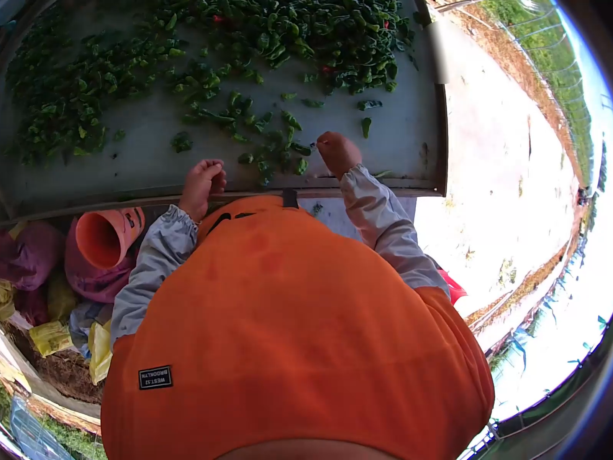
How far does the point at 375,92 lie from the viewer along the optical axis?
539mm

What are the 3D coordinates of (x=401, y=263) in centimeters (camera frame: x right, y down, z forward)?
(15.4, 5.4, 35.3)

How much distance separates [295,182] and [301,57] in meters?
0.325

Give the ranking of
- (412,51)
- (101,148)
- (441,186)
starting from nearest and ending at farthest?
(101,148), (412,51), (441,186)

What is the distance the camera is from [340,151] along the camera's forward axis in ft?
1.489

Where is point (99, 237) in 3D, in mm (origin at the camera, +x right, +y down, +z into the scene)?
(-875, 34, 717)

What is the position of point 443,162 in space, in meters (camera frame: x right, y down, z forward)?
(0.468, -0.221, 0.674)

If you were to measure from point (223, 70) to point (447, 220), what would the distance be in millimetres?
2254

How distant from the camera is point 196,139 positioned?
1.566ft

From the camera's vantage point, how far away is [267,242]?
256 mm

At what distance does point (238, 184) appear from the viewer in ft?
1.745

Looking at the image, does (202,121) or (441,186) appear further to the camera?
(441,186)

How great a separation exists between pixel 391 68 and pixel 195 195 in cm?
62.8

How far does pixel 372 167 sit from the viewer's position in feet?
2.018

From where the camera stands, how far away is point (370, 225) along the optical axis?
395mm

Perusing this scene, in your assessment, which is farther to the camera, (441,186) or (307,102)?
(441,186)

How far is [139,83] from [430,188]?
0.899 meters

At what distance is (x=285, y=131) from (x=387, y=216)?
11.93 inches

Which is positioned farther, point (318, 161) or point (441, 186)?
point (441, 186)

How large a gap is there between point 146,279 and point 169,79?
462 millimetres

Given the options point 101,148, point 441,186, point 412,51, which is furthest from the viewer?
point 441,186

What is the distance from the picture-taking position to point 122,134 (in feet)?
1.365

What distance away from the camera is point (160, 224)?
36.0 cm
